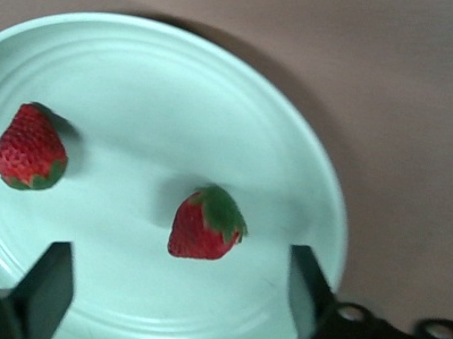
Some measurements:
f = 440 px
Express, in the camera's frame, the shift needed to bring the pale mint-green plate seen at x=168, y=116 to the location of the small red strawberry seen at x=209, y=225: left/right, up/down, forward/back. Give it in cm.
right 1.8 centimeters, down 4.7 centimeters, back 0.7 centimeters

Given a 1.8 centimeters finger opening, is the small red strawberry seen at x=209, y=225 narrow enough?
no

